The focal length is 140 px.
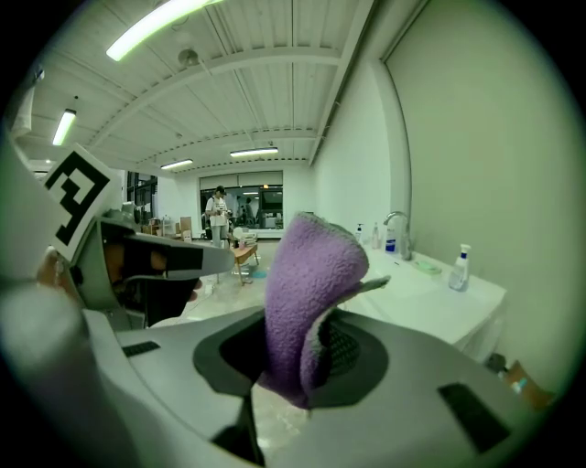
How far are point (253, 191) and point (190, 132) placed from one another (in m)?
2.622

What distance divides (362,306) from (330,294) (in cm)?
32.5

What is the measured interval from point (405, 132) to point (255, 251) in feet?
8.299

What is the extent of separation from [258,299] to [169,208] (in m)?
5.719

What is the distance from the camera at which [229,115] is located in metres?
1.946

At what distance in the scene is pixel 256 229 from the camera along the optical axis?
188.93 inches

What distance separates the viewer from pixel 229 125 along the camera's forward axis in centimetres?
226.7

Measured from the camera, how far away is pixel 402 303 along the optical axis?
30.6cm

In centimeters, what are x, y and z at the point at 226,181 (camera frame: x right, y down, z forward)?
(-235.8, -196.5, 443.3)

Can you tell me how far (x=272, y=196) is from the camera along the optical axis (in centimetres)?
460.5

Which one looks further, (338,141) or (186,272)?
(338,141)

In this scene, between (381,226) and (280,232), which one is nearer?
(381,226)

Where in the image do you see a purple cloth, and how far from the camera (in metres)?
(307, 293), 0.071 metres

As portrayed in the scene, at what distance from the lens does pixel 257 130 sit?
2.567m

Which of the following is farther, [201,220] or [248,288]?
[201,220]

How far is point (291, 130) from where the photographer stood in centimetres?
260.9

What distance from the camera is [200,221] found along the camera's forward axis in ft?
15.259

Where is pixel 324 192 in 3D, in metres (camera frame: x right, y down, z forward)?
(0.681, -0.967, 2.890)
